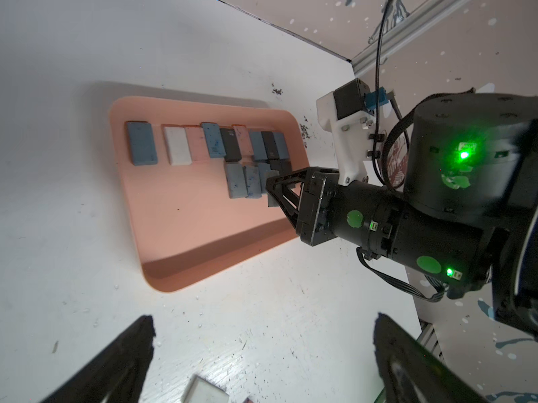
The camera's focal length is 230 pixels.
Is the white eraser located at [179, 154] within 5 centimetres of the gripper's line of approach? Answer yes or no.
No.
How far am I from the grey-blue eraser located at [139, 129], measured at the fingertips? No need to be exact. Say it as you would aloud.
Twenty-four centimetres.
Compute the distance along the gripper's forward axis from the finger tips to the white eraser located at [179, 154]. No need to be exact. Say it as you would aloud.
Twenty-one centimetres.
